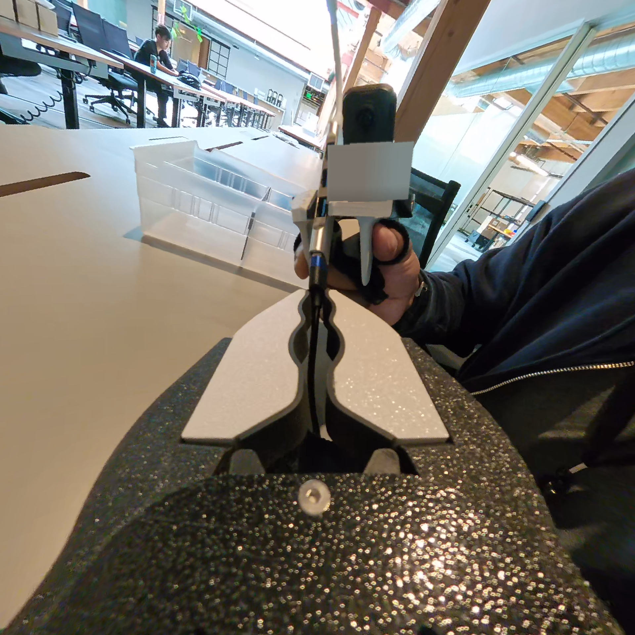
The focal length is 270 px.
closest between the spot at pixel [51, 7] and the spot at pixel [133, 293]: the spot at pixel [133, 293]
deeper object, the spot at pixel [194, 163] vs the spot at pixel [614, 430]: the spot at pixel [194, 163]
range to the spot at pixel [453, 204]: 3055 mm
the spot at pixel [73, 32] camera distance: 3719 mm
the spot at pixel [544, 362] depth (from camera): 282 mm
